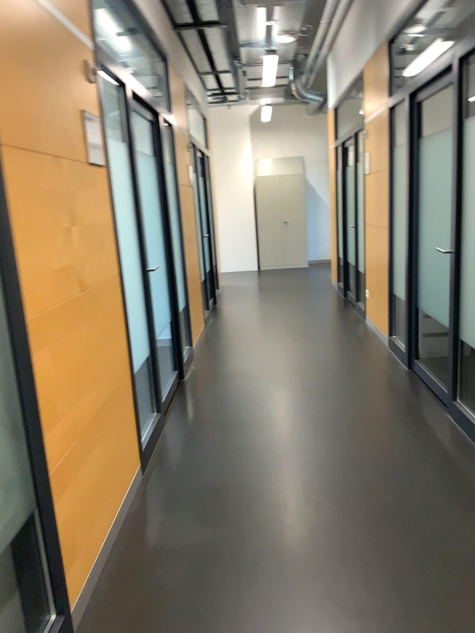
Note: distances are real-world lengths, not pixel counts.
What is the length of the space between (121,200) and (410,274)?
2.69 meters

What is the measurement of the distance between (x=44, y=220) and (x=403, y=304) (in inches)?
139

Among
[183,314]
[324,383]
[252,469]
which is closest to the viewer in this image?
[252,469]

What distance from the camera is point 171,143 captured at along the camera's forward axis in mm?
4348

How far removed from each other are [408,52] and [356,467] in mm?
2940

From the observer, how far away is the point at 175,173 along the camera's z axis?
4.49 meters

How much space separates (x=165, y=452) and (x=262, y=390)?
110 cm

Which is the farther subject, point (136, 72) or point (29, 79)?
point (136, 72)

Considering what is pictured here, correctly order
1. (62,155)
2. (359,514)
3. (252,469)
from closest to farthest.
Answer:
(62,155) < (359,514) < (252,469)

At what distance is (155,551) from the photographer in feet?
7.12

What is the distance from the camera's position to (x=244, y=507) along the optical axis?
2.44m

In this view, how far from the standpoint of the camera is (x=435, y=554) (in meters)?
2.05

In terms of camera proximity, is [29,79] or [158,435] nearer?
[29,79]

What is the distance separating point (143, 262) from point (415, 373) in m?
2.22

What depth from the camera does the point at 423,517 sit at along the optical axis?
7.49 ft

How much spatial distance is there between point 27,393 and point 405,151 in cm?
365

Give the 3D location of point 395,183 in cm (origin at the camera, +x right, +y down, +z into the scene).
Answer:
(132, -111, 444)

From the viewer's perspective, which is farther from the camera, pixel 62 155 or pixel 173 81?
pixel 173 81

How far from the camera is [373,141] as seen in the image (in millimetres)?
4777

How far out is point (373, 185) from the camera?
15.8ft

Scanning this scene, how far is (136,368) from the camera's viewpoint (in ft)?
9.18

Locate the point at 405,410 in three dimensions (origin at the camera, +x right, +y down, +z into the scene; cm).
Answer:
(108, 62, 341)

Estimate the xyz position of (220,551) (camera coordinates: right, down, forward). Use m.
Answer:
(-0.07, 0.96, 2.14)
